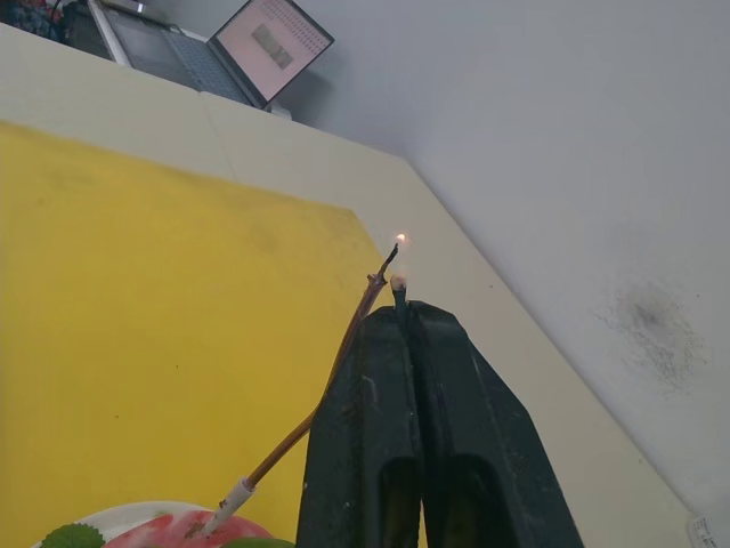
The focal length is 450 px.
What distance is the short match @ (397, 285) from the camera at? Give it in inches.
3.8
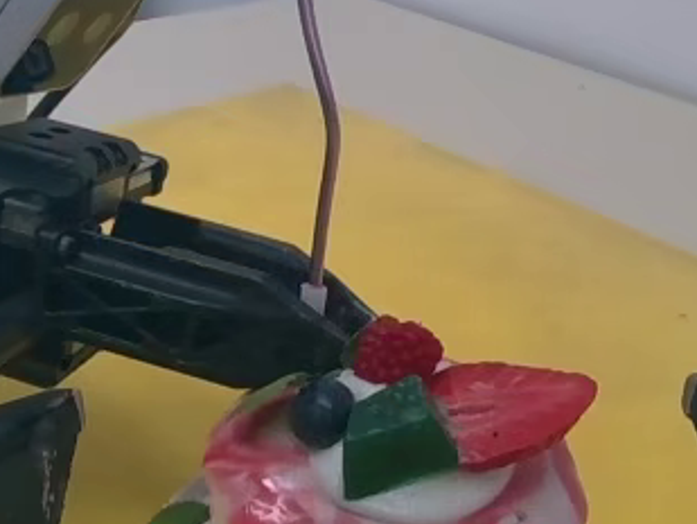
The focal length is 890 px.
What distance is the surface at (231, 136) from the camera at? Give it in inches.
20.6
